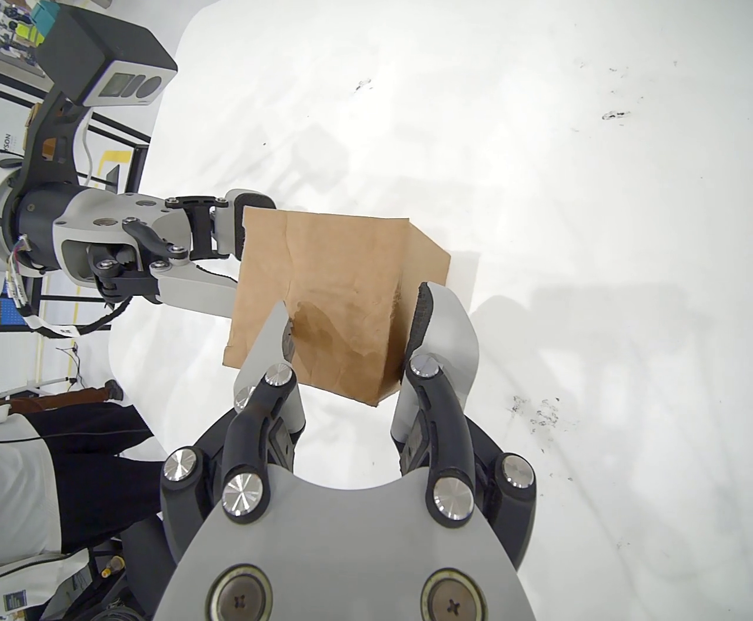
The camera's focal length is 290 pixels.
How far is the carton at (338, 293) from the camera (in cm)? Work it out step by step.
Physical size ~ 6.7 cm
Opposite edges: (324, 389), (351, 216)
Size in pixels = sqrt((351 - 324)**2 + (389 - 216)**2) = 175 px
Depth = focal length * physical size / size in pixels = 290 * 6.7 / 175 = 11.1 cm
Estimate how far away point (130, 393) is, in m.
0.428
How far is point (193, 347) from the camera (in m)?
0.340
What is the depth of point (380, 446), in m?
0.206
